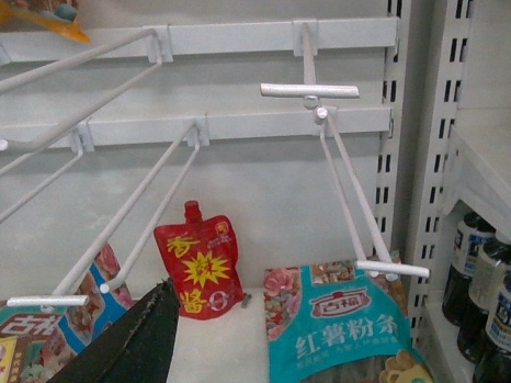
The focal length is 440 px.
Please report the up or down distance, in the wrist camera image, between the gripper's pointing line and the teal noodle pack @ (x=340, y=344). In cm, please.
down by 33.2cm
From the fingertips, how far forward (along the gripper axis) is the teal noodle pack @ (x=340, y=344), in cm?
28.3cm
